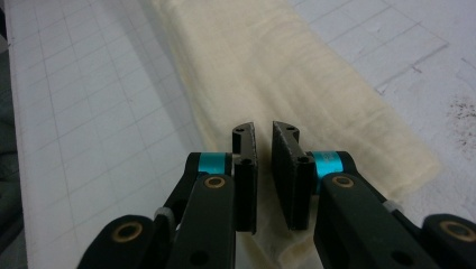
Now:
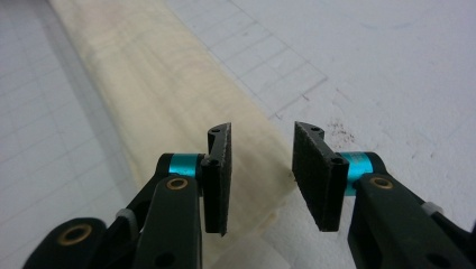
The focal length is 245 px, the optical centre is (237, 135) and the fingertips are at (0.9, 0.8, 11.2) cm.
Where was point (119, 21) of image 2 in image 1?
out of view
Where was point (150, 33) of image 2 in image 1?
out of view
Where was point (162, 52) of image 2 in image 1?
[248, 11]
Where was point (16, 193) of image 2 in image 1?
[89, 159]
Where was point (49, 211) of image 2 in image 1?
[120, 181]
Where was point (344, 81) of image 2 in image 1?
[472, 48]
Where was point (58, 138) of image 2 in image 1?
[127, 106]
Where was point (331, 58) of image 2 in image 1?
[453, 20]
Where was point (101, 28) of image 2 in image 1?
out of view
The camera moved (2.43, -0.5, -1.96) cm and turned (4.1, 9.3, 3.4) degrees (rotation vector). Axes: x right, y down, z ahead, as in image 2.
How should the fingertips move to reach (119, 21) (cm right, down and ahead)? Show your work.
Same point in image 1: out of view, so can't triangulate
Depth ≈ 19.9 cm
Right of the camera = (x − centre x) × depth / focal length = (119 − 237) × 19.9 / 245 = -9.6 cm
Down from the camera = (y − centre y) × depth / focal length = (21 − 135) × 19.9 / 245 = -9.3 cm
Offset = (right, down, depth) − fingertips = (-9.6, -9.3, 19.9) − (0.9, 0.8, 11.2) = (-10.5, -10.1, 8.7) cm
Is that point where the fingertips would close? no
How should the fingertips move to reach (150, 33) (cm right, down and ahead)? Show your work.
Same point in image 1: out of view, so can't triangulate
Depth ≈ 19.0 cm
Right of the camera = (x − centre x) × depth / focal length = (150 − 237) × 19.0 / 245 = -6.7 cm
Down from the camera = (y − centre y) × depth / focal length = (33 − 135) × 19.0 / 245 = -7.9 cm
Offset = (right, down, depth) − fingertips = (-6.7, -7.9, 19.0) − (0.9, 0.8, 11.2) = (-7.6, -8.7, 7.8) cm
Is that point where the fingertips would close? no
